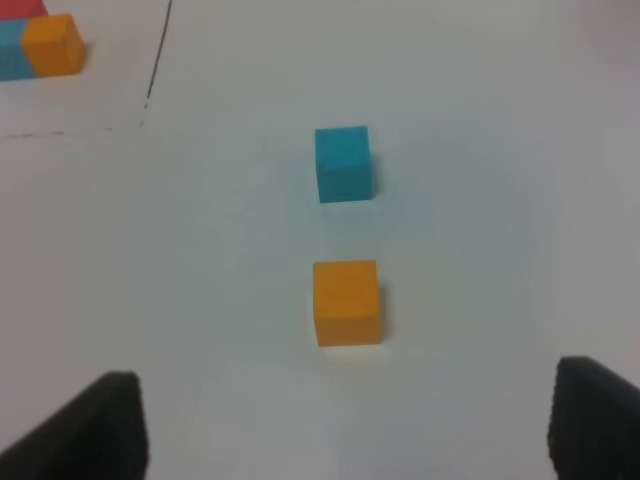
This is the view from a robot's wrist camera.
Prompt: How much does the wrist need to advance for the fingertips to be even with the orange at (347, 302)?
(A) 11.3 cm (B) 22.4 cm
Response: (B) 22.4 cm

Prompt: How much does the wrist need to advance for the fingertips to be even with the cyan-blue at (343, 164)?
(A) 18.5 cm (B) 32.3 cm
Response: (B) 32.3 cm

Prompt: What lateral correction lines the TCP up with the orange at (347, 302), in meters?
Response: 0.014 m right.

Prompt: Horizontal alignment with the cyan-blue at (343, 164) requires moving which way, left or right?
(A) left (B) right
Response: (B) right

